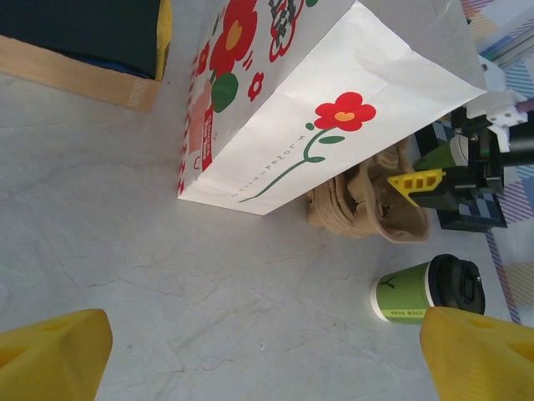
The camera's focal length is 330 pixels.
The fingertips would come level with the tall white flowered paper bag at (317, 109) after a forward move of 15.4cm.
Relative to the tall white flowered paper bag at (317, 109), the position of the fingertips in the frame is lower.
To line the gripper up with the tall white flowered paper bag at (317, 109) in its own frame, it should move 3.6cm right and 3.2cm up.
